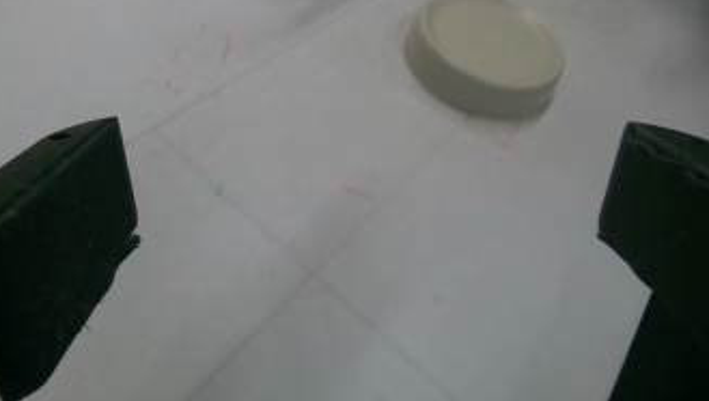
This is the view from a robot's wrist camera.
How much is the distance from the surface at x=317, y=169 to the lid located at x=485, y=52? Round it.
Estimated: 0.11 m.

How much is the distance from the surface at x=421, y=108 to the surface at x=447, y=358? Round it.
Estimated: 0.12 m.

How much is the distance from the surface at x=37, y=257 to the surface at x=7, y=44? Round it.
Estimated: 0.20 m.

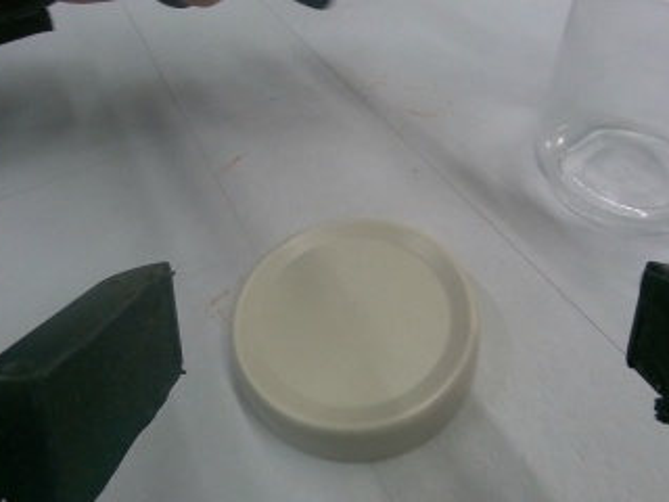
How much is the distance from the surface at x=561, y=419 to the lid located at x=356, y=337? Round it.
Estimated: 0.07 m.

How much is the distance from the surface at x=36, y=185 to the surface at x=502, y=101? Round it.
Estimated: 0.25 m.

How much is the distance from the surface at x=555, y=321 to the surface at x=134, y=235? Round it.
Estimated: 0.18 m.

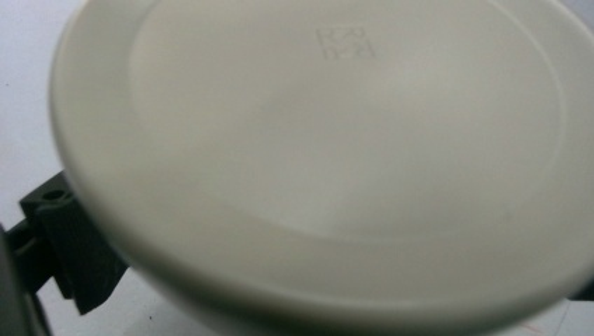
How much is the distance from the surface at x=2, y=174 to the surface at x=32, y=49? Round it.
Estimated: 0.10 m.

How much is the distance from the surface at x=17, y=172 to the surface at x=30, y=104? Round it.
Estimated: 0.05 m.

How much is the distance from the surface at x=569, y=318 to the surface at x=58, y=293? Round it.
Estimated: 0.22 m.

